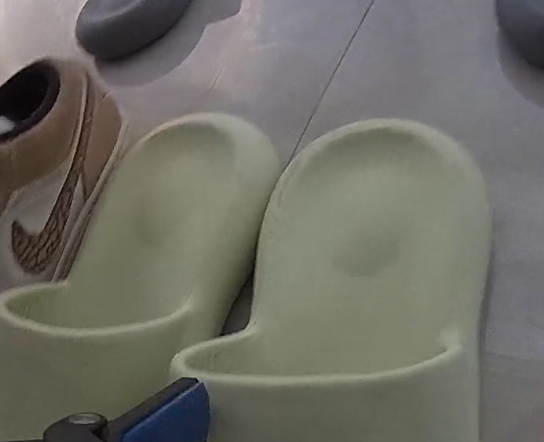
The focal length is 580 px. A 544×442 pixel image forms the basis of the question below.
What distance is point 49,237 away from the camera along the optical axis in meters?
0.280

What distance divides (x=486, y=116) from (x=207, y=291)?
14.6 centimetres

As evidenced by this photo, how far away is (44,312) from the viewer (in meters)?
0.252

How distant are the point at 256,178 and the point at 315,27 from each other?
133 millimetres

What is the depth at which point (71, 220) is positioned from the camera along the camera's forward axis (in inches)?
11.48

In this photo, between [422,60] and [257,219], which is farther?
[422,60]

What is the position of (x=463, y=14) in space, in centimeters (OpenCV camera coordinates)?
(10.4, -11.8, 30.6)

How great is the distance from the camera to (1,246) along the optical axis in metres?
0.262

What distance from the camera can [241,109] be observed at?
12.57 inches

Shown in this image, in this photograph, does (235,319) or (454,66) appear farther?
(454,66)

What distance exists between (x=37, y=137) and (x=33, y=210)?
3.4cm

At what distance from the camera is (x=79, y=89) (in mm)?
293

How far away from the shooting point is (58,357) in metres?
0.181

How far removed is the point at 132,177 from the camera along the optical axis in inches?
11.59

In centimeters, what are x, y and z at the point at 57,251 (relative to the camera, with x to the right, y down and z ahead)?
(-11.0, 1.4, 28.5)

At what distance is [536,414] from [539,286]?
4.9 centimetres

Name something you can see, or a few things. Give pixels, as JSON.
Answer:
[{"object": "paired green slides", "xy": [318, 272]}]
